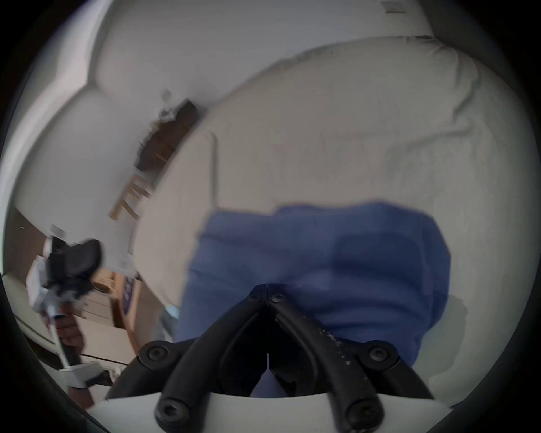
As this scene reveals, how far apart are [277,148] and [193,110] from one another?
1690 millimetres

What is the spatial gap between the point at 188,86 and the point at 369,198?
6.010 feet

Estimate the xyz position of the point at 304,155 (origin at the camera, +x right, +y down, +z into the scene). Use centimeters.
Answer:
(4.5, -8.3, 20.4)

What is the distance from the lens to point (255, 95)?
1.639ft

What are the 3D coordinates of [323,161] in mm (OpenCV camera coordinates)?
(64, -68, 182)

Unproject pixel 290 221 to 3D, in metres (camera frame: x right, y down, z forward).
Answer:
(0.020, 0.005, 0.163)

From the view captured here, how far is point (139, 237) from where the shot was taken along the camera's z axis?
0.53m

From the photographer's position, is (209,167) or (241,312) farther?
(209,167)

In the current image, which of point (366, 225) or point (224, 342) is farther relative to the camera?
point (366, 225)

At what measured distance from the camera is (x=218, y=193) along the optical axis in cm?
27.8

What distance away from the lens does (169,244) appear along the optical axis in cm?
31.6

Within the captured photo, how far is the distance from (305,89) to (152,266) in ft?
1.95

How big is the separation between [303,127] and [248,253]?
0.21m

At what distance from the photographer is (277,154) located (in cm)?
23.6

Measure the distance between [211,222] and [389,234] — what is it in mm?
224

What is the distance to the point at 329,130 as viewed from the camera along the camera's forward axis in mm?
201

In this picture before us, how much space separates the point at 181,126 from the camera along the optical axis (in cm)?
115.1

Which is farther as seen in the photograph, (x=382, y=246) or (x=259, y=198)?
(x=259, y=198)

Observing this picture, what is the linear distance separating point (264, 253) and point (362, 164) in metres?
0.14

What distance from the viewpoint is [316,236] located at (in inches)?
5.58

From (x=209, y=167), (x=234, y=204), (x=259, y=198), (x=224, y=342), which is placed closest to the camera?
(x=224, y=342)

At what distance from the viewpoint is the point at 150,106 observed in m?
1.27

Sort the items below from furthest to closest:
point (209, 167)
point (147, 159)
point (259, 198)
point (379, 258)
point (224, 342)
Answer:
point (147, 159), point (209, 167), point (259, 198), point (379, 258), point (224, 342)
